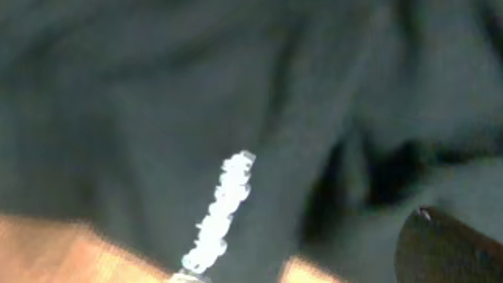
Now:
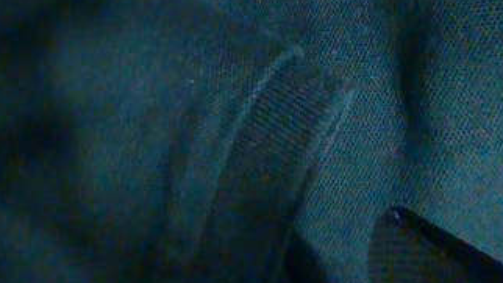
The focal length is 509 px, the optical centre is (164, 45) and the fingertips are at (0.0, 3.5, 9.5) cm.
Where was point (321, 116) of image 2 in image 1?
[366, 24]
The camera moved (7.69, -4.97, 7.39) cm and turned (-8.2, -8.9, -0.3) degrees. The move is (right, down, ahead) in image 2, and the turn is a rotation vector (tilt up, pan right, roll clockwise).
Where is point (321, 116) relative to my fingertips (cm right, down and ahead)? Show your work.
Match in image 1: (366, 24)
Lens distortion: small
With the camera's turn undone = (366, 24) rotated by (8.2, 8.9, 0.3) degrees = (469, -53)
Disparity in y = -53 - 116 = -169 px
Pixels from centre = -53 - 45 = -98 px
Depth = (focal length * move down - pixels from centre * move ahead) / disparity = (509 * (-4.97) - (-98) * 7.39) / (-169) = (-2529.73 - (-724.22)) / (-169) = -1805.51 / (-169) = 10.7 cm
Right of the camera = (x - centre x) * depth / focal length = (321 - 164) * 10.7 / 509 = 3.3 cm
Down from the camera = (y - centre y) * depth / focal length = (116 - 45) * 10.7 / 509 = 1.5 cm
From the fingertips = (right, down, depth) - fingertips = (3.3, 1.5, 10.7) - (0.0, 3.5, 9.5) = (3.3, -2.0, 1.2) cm
Between the fingers? no
